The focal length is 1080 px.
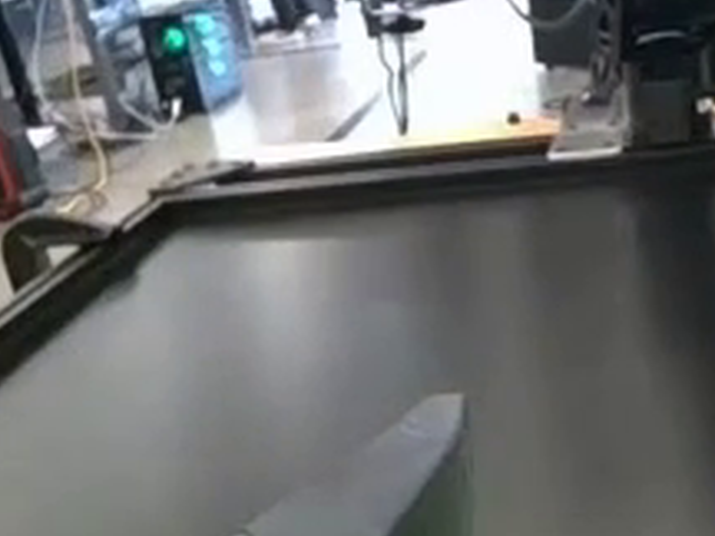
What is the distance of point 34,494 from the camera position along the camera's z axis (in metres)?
0.480

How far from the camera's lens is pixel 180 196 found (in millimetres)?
809

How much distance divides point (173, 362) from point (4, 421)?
8.2 centimetres

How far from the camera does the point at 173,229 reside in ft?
2.584

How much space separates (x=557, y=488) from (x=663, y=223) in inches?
10.39

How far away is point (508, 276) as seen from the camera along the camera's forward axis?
58.4cm

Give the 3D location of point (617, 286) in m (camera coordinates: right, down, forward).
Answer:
(0.135, 0.009, 0.544)

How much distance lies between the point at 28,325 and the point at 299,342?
6.89 inches

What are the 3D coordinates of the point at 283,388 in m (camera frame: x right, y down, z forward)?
(-0.032, 0.057, 0.521)

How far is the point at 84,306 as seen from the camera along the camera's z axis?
68.1 centimetres

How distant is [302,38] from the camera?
5133 mm

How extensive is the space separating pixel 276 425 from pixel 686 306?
0.201 meters

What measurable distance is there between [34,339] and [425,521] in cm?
59.4

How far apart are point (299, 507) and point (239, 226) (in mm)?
689

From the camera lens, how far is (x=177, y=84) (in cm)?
492.0

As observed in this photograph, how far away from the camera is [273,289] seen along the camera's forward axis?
25.35 inches

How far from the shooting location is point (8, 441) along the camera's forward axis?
53.4cm

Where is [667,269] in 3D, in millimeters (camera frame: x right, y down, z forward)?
(163, 1, 547)
